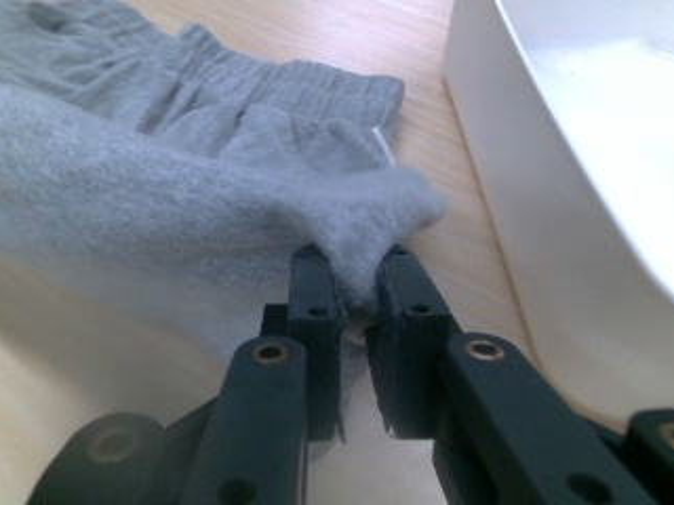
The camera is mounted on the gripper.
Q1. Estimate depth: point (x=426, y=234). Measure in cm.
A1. 25.4

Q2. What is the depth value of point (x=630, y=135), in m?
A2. 0.302

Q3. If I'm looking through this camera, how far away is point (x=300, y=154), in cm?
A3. 25.4

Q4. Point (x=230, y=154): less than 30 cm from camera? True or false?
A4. True

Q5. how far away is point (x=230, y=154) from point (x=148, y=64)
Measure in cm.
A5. 10.5

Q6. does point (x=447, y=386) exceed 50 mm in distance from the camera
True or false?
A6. True

